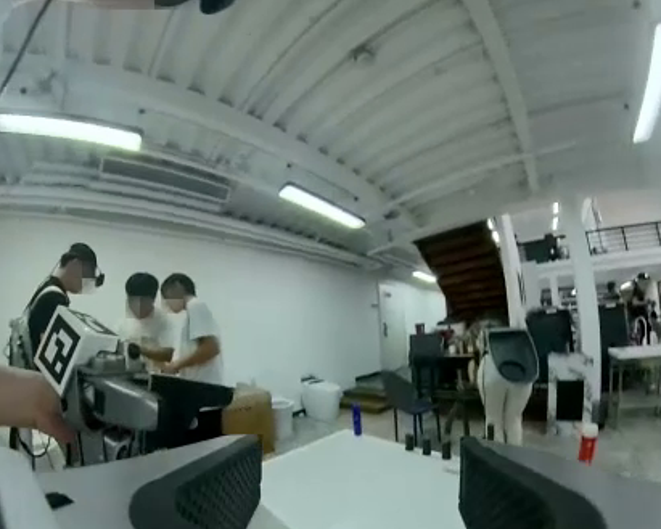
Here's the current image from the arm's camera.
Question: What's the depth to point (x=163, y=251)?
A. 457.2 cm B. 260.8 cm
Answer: B

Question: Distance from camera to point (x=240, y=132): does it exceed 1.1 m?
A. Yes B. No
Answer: A

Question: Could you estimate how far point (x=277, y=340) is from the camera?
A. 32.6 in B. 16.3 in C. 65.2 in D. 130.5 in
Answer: D

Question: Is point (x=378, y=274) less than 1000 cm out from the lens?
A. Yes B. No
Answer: A

